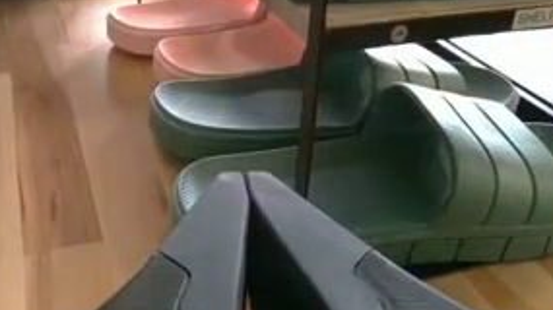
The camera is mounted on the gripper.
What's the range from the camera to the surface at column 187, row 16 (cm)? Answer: 55.4cm
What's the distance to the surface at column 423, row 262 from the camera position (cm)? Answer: 35.1cm
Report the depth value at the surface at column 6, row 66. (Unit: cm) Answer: 51.0cm
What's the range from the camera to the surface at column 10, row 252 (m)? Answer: 0.327m
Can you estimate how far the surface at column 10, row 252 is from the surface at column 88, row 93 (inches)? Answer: 7.3in
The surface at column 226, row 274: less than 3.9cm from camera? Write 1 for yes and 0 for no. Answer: 0
